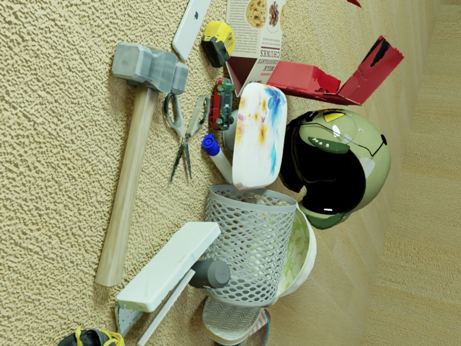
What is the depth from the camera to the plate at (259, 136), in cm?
96.0
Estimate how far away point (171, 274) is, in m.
0.79
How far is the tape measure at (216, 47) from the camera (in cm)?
88.9
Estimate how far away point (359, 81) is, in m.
0.98
